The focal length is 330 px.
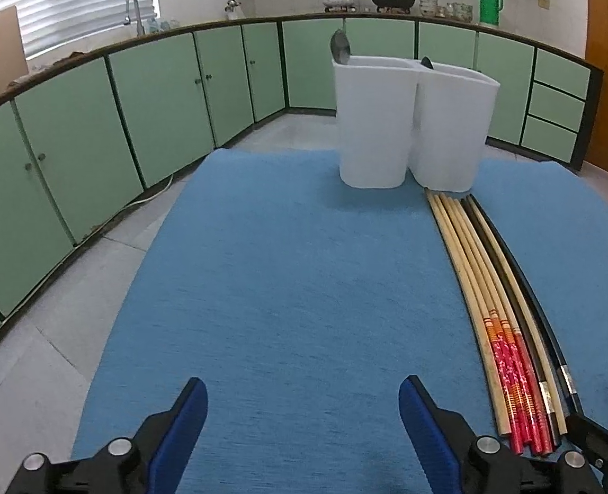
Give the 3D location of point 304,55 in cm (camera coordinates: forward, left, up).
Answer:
(199.2, -0.3, 134.8)

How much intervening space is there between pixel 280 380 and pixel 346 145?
8.36 inches

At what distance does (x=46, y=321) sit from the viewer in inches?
33.76

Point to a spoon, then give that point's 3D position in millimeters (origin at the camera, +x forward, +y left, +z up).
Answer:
(339, 47), at (257, -32, 186)

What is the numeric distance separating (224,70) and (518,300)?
183.4 centimetres

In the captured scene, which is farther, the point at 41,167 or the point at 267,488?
the point at 41,167

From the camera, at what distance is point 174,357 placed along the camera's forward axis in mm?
176

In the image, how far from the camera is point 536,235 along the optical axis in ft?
0.818

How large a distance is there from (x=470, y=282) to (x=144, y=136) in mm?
1459

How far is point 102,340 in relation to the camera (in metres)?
0.791

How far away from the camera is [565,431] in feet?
0.363

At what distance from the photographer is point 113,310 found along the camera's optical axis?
0.884 meters

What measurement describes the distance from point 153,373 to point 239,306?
7.0 centimetres

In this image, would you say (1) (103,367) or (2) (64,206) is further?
(2) (64,206)

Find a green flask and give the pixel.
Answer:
(491, 1)

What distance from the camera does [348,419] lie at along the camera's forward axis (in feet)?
0.466

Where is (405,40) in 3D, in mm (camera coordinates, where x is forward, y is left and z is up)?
(1634, -607, 1294)

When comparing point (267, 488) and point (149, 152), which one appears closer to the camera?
point (267, 488)

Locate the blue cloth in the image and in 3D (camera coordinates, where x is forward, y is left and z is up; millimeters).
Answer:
(282, 279), at (222, 15, -22)

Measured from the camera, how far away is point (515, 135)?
1637mm
